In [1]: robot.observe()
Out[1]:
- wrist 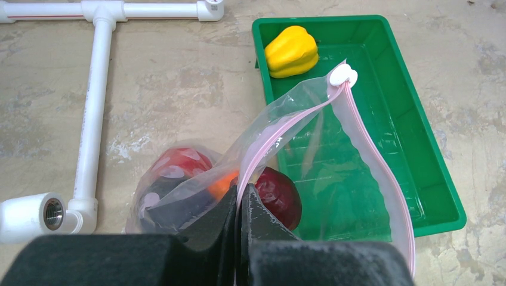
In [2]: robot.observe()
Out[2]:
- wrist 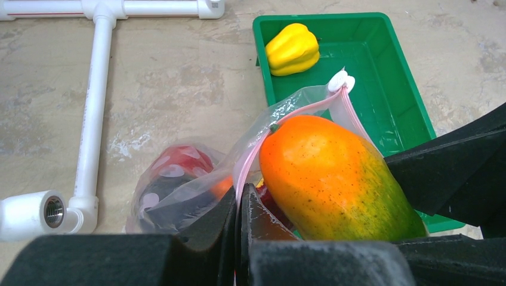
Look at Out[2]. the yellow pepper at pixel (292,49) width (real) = 8.3cm.
